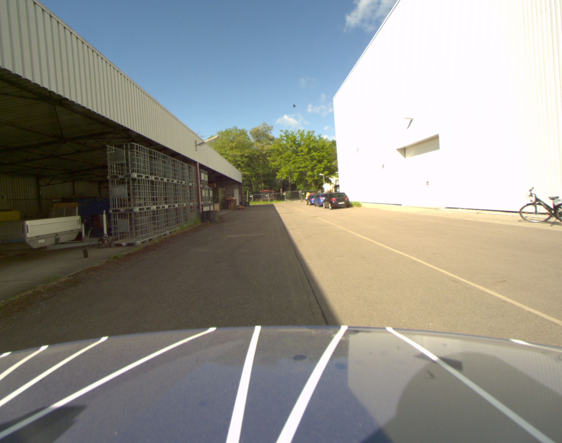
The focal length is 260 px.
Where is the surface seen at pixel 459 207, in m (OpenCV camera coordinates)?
(9.24, -0.78, 14.25)

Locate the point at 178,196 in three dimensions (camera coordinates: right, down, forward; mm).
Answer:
(-5205, -1295, 12415)

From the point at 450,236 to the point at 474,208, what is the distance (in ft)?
20.5

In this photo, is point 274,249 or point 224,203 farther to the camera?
point 224,203

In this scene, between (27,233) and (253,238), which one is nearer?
(27,233)

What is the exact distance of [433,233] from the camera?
9.42 m

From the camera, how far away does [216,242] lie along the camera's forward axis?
31.2ft

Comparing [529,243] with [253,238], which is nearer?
[529,243]

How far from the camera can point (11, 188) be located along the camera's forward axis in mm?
16806

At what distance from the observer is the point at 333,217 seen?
1736 centimetres

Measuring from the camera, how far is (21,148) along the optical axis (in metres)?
11.8

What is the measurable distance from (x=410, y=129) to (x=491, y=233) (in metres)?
11.6

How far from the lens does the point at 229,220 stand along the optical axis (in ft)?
59.4

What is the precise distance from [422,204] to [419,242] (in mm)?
12232

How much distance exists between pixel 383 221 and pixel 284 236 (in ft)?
18.8

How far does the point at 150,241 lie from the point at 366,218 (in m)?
11.4

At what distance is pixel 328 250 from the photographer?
771 centimetres

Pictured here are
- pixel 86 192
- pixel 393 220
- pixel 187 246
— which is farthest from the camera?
pixel 86 192

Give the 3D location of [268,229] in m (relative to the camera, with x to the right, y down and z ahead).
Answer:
(-0.66, 0.34, 12.46)

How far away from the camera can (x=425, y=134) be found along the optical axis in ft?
53.4

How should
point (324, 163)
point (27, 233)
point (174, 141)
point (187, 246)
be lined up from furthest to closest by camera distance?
1. point (324, 163)
2. point (174, 141)
3. point (187, 246)
4. point (27, 233)

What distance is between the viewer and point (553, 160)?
9.60 meters

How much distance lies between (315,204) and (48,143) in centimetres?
2437
